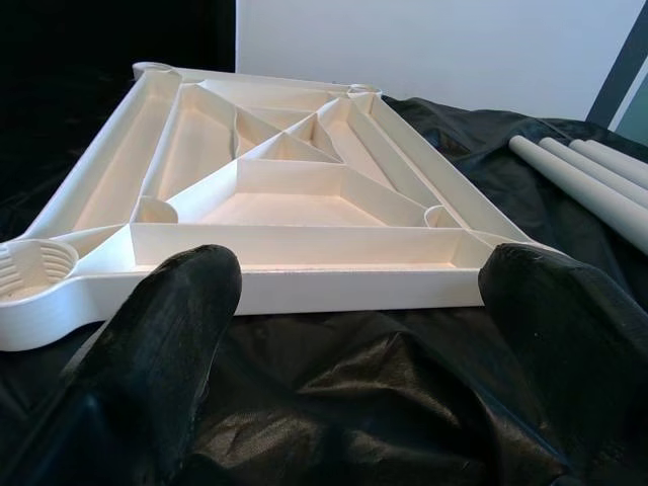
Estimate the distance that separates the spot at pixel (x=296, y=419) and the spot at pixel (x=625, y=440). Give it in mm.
Somewhere around 140 mm.
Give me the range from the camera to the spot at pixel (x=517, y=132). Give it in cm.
Close to 64.2 cm.
